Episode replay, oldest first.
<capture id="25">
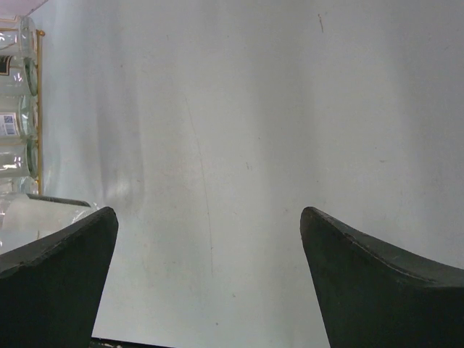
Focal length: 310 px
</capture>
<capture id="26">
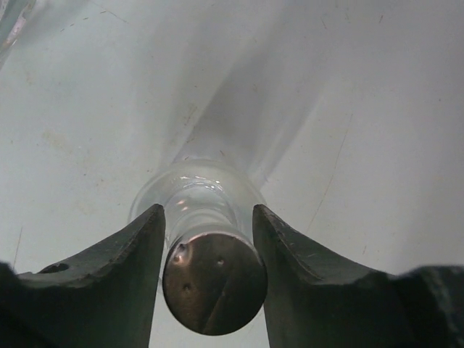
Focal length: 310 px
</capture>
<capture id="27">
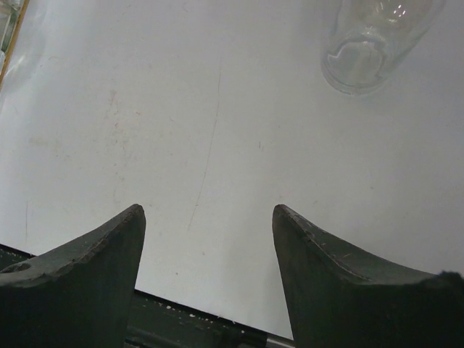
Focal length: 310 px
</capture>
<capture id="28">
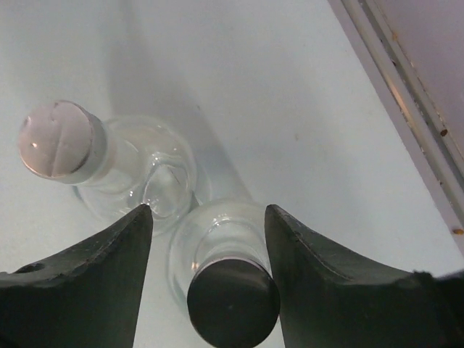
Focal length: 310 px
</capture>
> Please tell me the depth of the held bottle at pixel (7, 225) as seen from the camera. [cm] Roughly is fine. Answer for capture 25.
32 cm
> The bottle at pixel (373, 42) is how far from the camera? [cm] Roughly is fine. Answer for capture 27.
44 cm
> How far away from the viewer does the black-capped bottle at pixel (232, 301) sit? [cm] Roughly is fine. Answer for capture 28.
11 cm
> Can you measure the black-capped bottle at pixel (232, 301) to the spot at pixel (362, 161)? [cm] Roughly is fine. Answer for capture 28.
29 cm
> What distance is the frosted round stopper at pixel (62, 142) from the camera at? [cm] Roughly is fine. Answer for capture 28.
12 cm
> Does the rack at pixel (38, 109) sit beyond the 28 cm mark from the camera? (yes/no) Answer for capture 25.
yes
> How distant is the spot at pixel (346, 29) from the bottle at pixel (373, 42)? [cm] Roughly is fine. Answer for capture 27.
4 cm
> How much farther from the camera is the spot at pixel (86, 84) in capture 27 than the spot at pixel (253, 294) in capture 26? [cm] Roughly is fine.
38 cm
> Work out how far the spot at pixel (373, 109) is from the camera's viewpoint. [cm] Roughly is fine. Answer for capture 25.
34 cm
